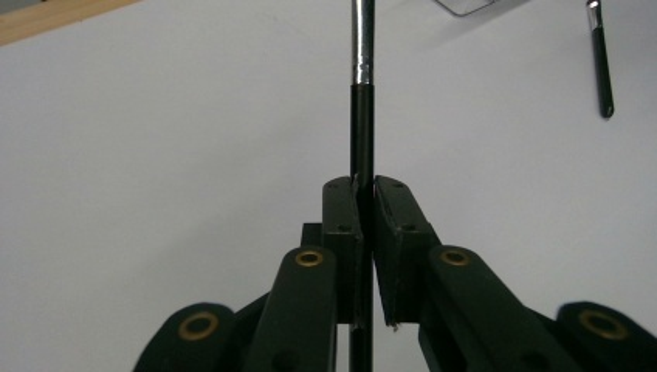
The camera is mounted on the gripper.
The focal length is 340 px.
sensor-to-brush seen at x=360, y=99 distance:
90mm.
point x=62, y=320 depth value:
179mm.
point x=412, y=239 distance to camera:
75mm.
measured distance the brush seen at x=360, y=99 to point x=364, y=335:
63mm.
